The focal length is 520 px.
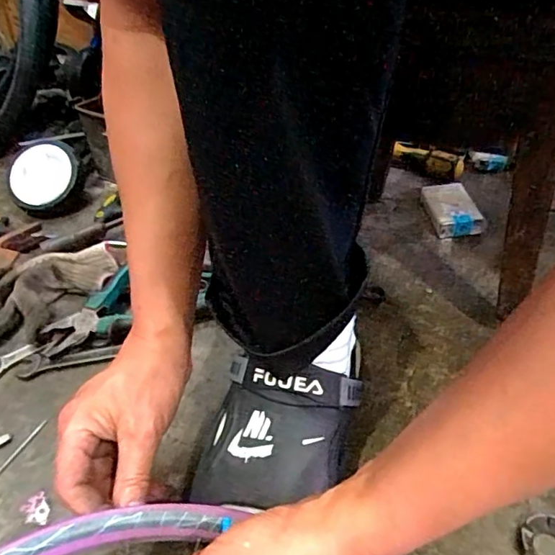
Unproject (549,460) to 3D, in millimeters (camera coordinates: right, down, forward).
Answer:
(114, 77, 220)

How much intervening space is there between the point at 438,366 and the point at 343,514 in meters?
0.275

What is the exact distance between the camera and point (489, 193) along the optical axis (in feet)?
2.426

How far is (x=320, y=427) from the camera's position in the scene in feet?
1.212

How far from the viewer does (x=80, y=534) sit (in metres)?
0.323

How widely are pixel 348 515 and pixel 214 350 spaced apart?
0.301m

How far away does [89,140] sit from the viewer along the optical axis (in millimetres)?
791

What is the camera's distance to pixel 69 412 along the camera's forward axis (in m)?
0.350

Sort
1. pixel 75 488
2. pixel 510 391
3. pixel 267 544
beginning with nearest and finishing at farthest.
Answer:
pixel 510 391 < pixel 267 544 < pixel 75 488

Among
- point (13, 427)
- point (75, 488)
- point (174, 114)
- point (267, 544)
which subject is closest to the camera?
point (267, 544)

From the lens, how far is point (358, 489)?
0.867 feet

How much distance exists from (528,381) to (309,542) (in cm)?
13.0

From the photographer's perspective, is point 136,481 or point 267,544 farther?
point 136,481

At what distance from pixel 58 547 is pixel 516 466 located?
270 millimetres

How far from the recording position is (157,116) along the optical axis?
36.5 centimetres

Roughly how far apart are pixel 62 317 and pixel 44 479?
177 millimetres

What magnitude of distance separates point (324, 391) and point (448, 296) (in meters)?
0.263

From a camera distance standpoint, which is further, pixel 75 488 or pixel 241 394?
pixel 241 394

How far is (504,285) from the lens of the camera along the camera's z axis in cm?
49.2

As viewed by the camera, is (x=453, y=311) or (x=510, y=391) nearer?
(x=510, y=391)

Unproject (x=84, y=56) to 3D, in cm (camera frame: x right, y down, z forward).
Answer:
(-33.7, -38.6, 91.8)

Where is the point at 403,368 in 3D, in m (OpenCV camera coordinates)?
(0.120, 0.087, 0.501)

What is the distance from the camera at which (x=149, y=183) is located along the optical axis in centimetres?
37.5
